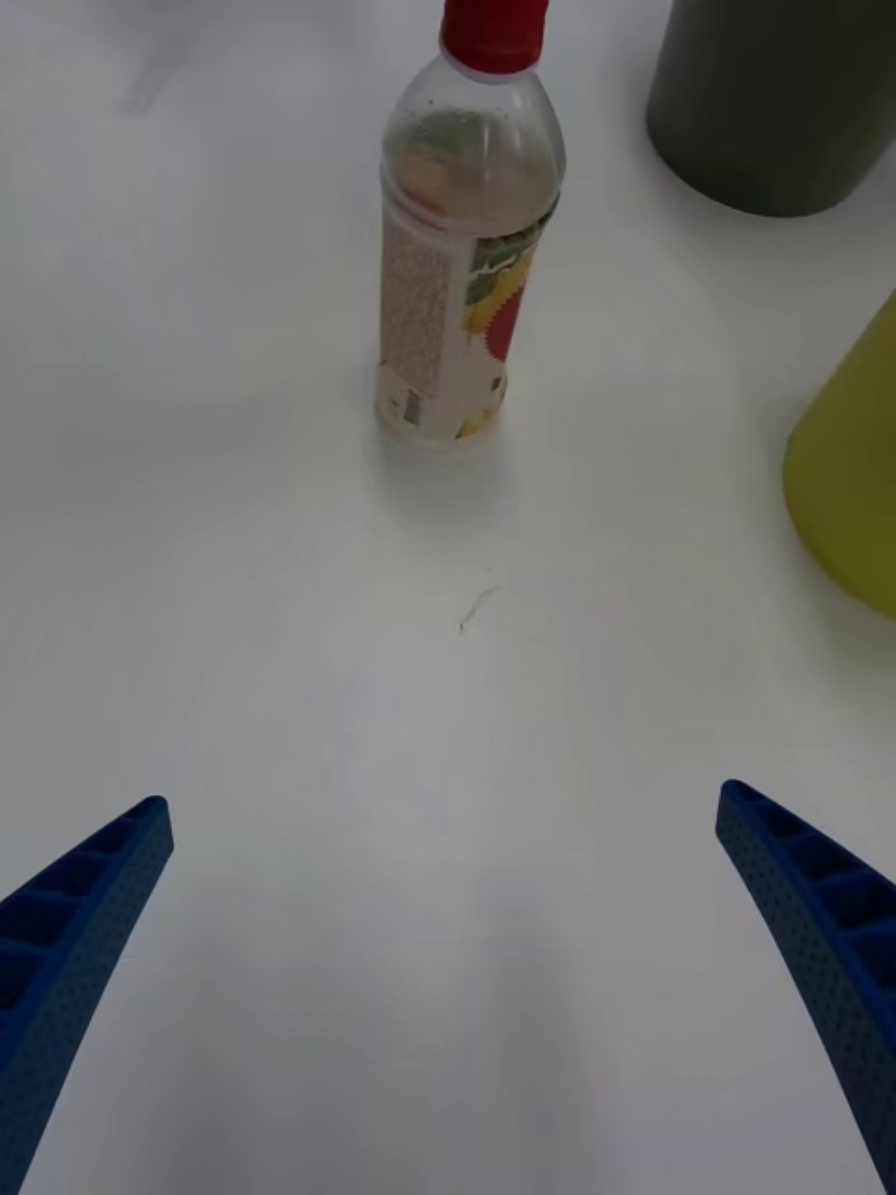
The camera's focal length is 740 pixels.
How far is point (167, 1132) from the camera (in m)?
0.260
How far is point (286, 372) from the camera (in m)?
0.388
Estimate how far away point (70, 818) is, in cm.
29.4
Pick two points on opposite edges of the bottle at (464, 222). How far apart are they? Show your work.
Physical span ≈ 5.8 cm
Opposite edges: (386, 221), (545, 224)
Apparent span = √((545 - 386)² + (224 - 221)²) = 159 px
